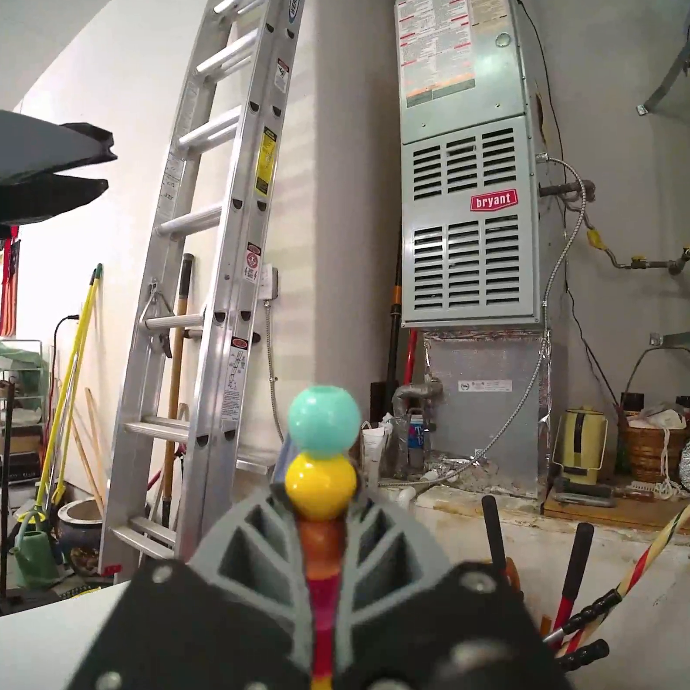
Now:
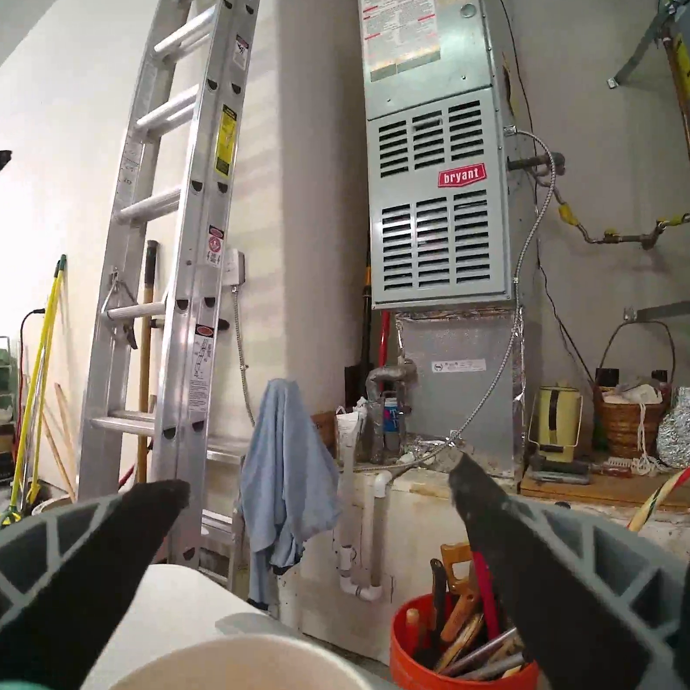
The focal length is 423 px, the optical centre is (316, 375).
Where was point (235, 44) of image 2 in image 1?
[276, 68]
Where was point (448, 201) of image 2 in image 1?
[480, 225]
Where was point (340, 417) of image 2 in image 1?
[366, 432]
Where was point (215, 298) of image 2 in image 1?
[250, 312]
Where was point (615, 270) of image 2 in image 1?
[642, 295]
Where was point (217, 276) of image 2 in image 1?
[253, 291]
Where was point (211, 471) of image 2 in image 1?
[238, 479]
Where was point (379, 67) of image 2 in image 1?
[415, 93]
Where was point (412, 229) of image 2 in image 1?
[443, 251]
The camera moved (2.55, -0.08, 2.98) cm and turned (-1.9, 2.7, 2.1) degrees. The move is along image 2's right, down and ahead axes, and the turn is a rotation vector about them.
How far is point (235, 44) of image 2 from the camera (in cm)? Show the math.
Match in image 1: (276, 68)
Lens distortion: too large to triangulate
Depth: about 110.0 cm
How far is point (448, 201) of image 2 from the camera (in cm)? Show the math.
Match in image 1: (480, 225)
Lens distortion: small
Corrected for the turn = (480, 225) rotated by (1.9, -2.7, -2.1) degrees = (454, 206)
Disparity in x = 454 - 448 = 6 px, too small to triangulate
Depth: about 99.9 cm
